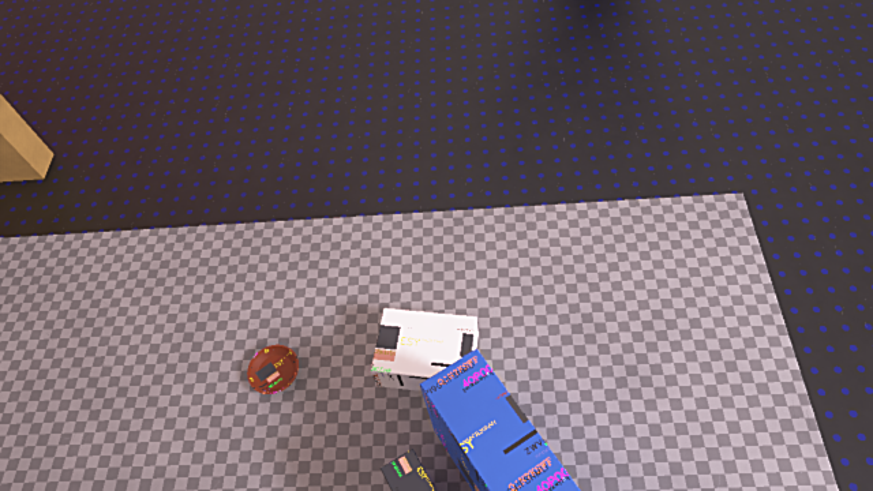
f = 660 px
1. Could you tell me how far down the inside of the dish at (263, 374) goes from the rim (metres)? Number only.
0.008
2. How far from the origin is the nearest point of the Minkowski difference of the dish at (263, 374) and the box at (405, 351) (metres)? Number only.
0.084
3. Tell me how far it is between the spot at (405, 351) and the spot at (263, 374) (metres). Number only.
0.162
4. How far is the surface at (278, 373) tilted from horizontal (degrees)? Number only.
0
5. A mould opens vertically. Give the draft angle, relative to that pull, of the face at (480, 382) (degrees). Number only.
90
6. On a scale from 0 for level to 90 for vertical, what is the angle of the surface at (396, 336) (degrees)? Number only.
0
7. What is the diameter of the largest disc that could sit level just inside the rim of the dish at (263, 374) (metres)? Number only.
0.052
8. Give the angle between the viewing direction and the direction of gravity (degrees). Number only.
33
